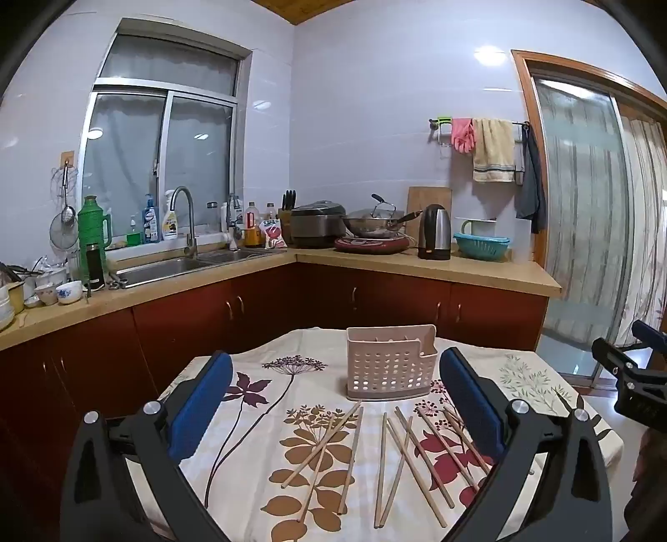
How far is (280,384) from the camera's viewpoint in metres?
0.553

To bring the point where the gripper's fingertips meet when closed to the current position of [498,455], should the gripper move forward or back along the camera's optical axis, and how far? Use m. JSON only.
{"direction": "back", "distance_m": 0.077}

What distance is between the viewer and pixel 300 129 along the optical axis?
68.01 inches

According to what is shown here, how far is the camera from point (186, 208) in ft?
4.186

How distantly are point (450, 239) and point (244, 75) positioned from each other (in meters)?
1.817

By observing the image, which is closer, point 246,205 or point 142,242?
point 142,242

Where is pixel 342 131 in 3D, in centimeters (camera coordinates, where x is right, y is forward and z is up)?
(4.8, 154.8, 102.5)

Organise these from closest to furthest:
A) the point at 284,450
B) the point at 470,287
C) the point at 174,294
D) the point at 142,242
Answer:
the point at 284,450 → the point at 174,294 → the point at 470,287 → the point at 142,242

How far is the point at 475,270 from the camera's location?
844 millimetres

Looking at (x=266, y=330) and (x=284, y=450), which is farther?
(x=266, y=330)

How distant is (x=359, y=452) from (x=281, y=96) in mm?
2226

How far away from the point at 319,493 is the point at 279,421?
180mm

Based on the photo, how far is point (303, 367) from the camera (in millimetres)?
622

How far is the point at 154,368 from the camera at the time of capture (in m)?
0.684

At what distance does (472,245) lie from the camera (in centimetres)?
104.0

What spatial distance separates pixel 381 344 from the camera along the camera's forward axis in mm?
460

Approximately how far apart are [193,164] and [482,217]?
1.800m

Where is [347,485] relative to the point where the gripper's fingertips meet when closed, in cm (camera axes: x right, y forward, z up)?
(1.8, 16.1, -27.3)

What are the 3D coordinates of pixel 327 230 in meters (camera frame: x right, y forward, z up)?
(-0.040, 1.324, 0.263)

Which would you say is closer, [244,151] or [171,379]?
[171,379]

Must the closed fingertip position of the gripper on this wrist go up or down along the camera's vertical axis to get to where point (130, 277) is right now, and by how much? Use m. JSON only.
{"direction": "up", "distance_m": 0.049}

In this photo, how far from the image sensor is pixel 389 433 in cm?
40.3

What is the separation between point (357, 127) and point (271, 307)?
1.268 m

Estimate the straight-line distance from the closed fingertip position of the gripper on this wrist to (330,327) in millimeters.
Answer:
1097

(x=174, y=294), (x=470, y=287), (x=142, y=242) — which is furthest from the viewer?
(x=142, y=242)

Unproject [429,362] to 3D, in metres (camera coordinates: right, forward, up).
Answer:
(0.192, 0.480, -0.167)

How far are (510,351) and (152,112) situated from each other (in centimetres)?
213.4
